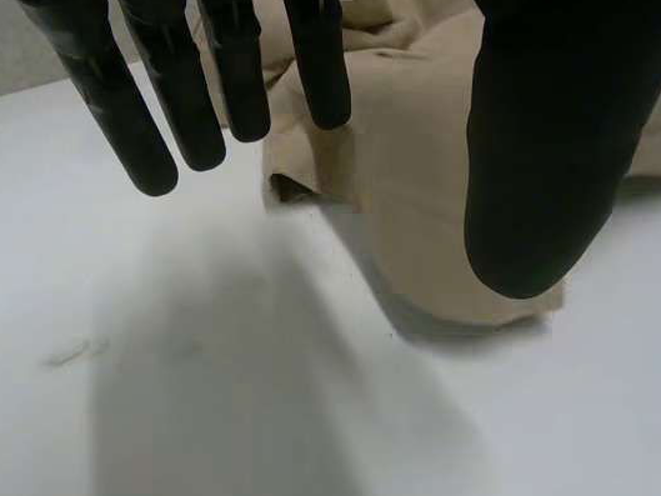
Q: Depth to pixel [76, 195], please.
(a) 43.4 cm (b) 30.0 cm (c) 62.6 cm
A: a
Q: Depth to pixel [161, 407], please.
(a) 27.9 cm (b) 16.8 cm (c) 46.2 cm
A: a
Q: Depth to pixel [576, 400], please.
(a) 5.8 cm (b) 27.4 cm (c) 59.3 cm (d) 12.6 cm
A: b
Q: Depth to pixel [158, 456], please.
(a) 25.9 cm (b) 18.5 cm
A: a
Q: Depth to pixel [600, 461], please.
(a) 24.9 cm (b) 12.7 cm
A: a
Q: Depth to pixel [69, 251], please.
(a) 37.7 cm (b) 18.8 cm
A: a
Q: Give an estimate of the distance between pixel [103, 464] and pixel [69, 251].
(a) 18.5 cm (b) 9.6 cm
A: a
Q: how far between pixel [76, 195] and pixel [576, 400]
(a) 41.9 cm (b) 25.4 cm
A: a
